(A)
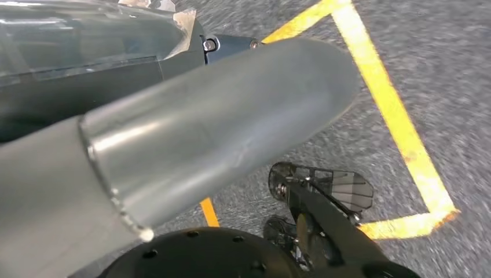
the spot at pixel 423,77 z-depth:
0.13 meters
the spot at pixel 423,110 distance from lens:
0.13 meters
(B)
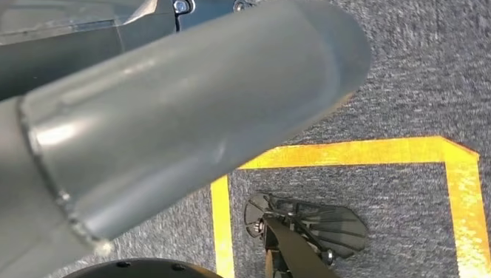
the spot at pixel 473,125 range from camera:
0.15 meters
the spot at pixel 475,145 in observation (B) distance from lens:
0.15 meters
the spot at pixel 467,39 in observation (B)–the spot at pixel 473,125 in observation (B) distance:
0.04 meters
